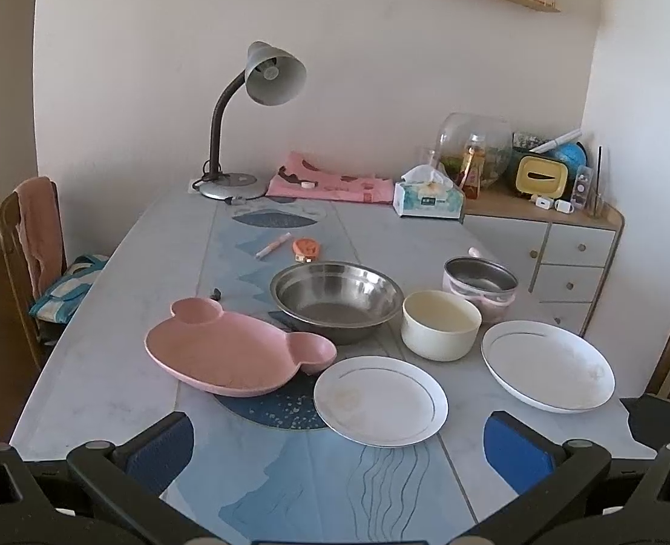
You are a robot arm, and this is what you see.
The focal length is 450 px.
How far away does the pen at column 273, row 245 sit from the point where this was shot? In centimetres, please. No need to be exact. 87 centimetres
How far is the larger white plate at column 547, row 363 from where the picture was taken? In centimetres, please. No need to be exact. 60 centimetres
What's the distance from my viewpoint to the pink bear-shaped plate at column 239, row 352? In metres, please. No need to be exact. 0.55 metres
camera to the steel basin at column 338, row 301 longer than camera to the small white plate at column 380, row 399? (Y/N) Y
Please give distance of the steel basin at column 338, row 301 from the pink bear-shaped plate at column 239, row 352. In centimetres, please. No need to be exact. 20 centimetres
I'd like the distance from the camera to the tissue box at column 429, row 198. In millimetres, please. 1092 millimetres
